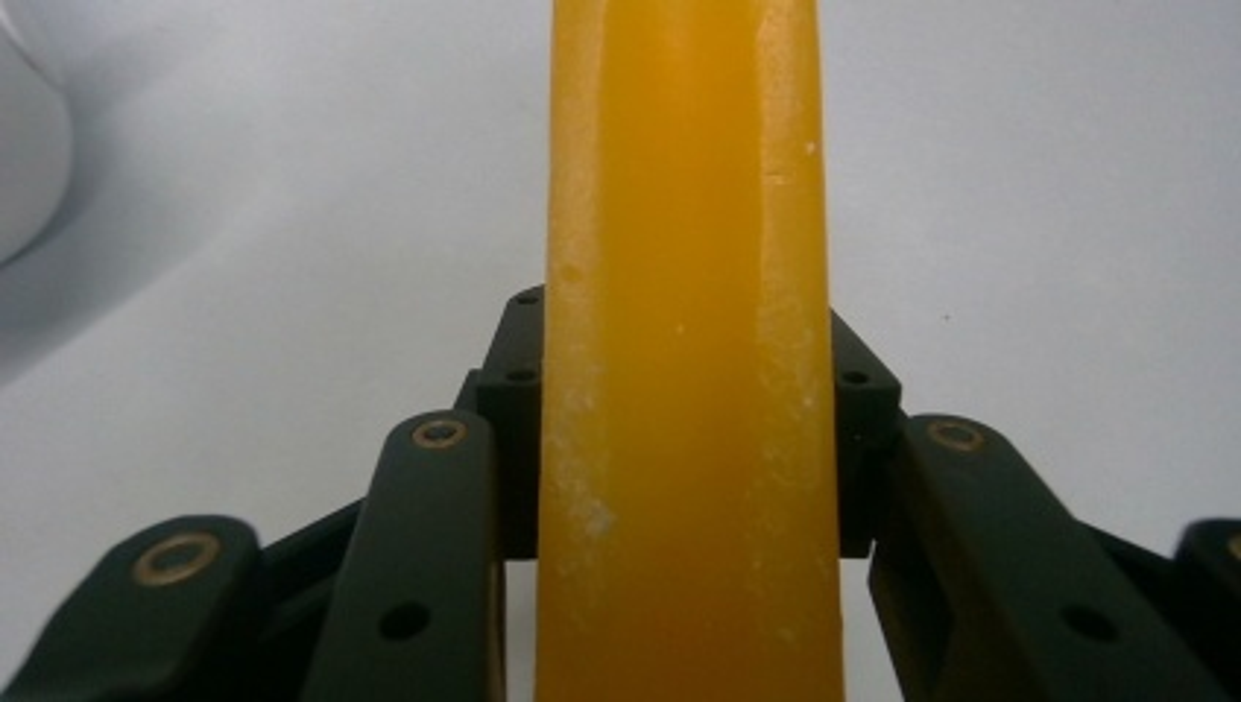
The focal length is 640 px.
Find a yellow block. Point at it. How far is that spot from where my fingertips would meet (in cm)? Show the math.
Where the fingertips would meet: pixel (648, 323), depth ≈ 10.8 cm
Yellow block: pixel (686, 519), depth ≈ 7.0 cm
Ahead = object depth - fingertip depth = 7.0 - 10.8 = -3.8 cm
Right of the fingertips ≈ 0.3 cm
Down from the fingertips ≈ 2.3 cm
Distance = sqrt(ahead^2 + right^2 + down^2) = sqrt((-3.8)^2 + 0.3^2 + 2.3^2) = 4.5 cm
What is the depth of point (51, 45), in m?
0.182
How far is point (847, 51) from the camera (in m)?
0.205
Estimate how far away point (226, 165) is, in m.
0.179
